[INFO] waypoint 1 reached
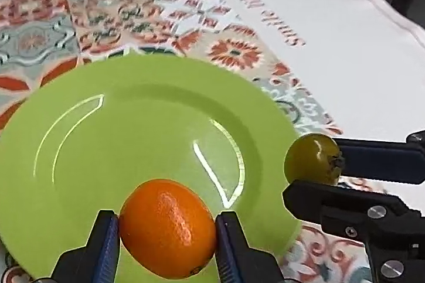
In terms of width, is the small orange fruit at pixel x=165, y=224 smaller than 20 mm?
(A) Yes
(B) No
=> (B)
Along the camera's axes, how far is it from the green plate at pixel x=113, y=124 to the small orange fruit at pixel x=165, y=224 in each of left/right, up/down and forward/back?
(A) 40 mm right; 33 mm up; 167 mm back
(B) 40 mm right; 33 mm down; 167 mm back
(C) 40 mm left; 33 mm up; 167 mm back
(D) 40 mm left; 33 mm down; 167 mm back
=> (B)
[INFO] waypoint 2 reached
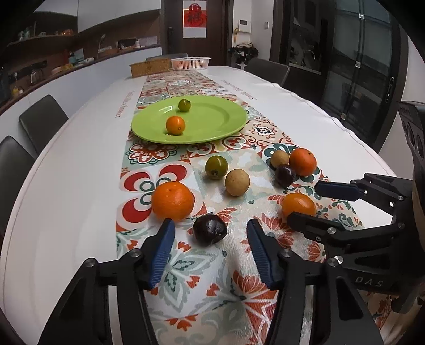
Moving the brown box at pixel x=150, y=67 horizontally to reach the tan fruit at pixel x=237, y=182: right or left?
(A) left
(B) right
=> (B)
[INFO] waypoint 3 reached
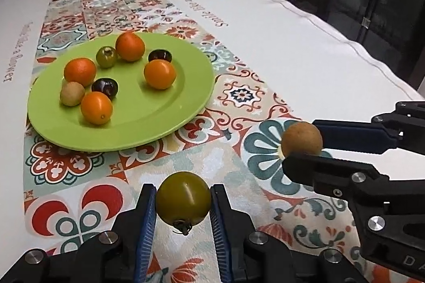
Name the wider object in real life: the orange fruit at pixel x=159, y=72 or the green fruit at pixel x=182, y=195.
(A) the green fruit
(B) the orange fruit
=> (B)
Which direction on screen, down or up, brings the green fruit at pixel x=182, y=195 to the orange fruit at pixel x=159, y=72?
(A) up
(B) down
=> (A)
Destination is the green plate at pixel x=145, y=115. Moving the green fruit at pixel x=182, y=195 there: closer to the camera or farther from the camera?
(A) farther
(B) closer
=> (A)
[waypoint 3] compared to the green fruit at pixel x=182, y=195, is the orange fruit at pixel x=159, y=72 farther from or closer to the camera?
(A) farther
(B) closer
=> (A)
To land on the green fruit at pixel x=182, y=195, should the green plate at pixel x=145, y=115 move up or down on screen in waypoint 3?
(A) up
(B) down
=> (B)
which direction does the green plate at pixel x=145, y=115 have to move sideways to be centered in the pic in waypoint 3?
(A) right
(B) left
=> (A)
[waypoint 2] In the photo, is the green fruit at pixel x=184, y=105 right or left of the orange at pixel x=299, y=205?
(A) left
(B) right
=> (A)
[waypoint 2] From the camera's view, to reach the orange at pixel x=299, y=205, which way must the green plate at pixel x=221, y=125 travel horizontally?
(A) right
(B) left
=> (A)
